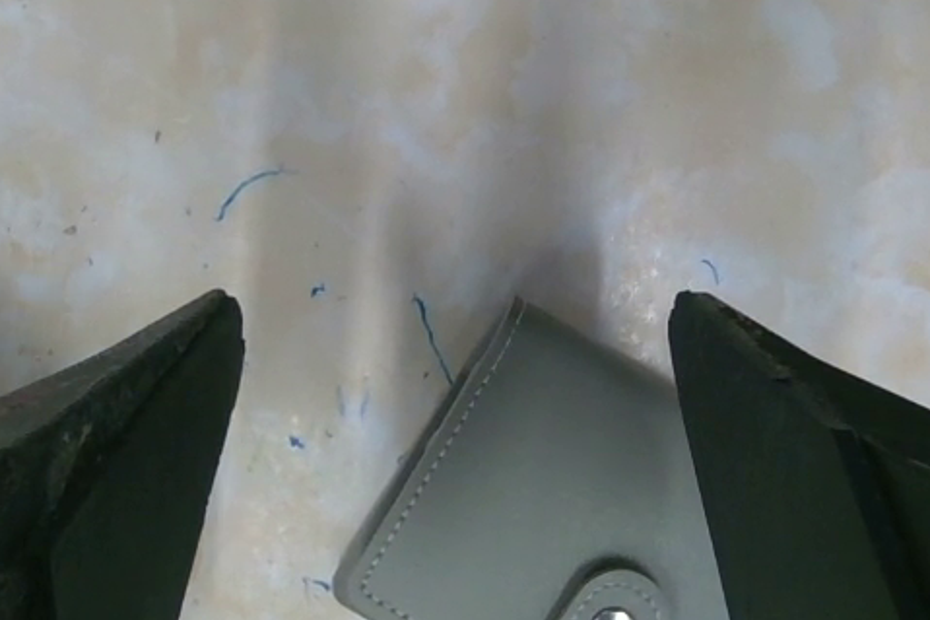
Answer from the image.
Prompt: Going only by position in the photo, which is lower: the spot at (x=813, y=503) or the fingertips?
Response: the spot at (x=813, y=503)

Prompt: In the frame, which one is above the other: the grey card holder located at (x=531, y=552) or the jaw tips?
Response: the jaw tips

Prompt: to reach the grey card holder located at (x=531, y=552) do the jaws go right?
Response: yes

